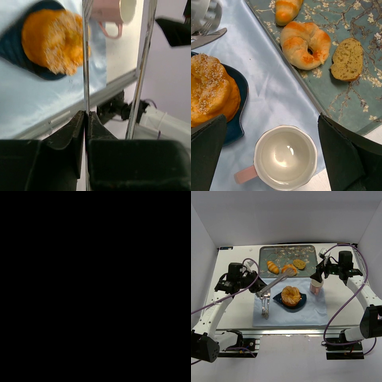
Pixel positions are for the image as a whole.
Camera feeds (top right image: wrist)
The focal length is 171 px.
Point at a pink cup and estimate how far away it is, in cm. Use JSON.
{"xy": [285, 158], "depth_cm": 31.5}
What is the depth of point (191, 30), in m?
0.397
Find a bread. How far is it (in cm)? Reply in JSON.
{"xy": [197, 90], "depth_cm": 28.6}
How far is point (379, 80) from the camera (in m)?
0.360
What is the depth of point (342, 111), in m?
0.344
